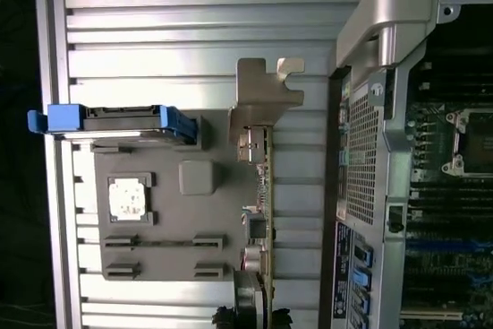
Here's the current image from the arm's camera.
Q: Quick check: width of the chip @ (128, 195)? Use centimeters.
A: Around 4.4 cm, I'd say.
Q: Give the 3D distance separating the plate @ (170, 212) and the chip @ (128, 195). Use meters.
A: Just about 0.054 m.
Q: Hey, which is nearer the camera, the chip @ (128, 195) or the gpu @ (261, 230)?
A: The gpu, I think.
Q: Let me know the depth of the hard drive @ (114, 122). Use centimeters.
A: 27.9 cm or so.
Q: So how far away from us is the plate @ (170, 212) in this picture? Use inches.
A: Approximately 17.3 in.
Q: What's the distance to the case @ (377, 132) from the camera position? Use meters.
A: About 0.277 m.
